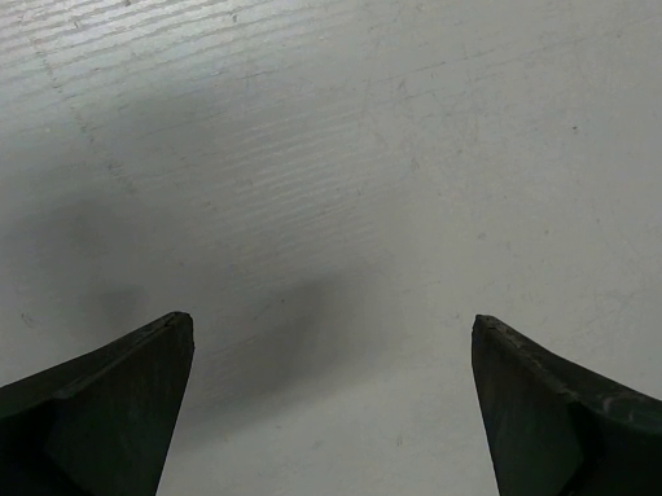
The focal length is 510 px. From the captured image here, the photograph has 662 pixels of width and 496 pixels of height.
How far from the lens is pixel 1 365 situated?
0.20m

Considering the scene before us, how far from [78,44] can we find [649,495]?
7.57 inches

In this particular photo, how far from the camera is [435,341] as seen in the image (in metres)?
0.26

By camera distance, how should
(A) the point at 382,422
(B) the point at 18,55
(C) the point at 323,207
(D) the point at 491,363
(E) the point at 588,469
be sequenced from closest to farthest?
1. (E) the point at 588,469
2. (D) the point at 491,363
3. (B) the point at 18,55
4. (C) the point at 323,207
5. (A) the point at 382,422

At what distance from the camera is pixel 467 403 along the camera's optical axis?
285 mm

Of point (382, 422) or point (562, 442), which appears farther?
point (382, 422)

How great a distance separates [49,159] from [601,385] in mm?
180

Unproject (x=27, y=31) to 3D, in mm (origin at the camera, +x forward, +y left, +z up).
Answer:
(166, 96, 69)

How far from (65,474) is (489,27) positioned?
21.9 cm

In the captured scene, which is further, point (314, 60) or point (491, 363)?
point (314, 60)

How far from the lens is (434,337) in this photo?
0.26 metres

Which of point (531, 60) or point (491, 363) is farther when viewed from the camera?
point (531, 60)

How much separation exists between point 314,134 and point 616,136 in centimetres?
16.4

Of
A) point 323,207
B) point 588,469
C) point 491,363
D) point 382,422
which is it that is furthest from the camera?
point 382,422

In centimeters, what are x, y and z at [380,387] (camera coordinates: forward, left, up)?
(26.1, -2.6, -7.3)

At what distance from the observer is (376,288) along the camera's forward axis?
240mm

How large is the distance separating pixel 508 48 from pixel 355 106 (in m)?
0.08

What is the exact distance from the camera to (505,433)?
11.3 cm

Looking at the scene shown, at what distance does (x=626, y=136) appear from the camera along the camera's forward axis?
0.26 meters

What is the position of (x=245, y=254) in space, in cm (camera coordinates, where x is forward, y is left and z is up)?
(21.4, 3.5, -0.3)

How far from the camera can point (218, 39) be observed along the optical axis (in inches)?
7.28

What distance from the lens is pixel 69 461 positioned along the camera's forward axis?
0.283 ft

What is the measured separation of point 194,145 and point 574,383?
155mm
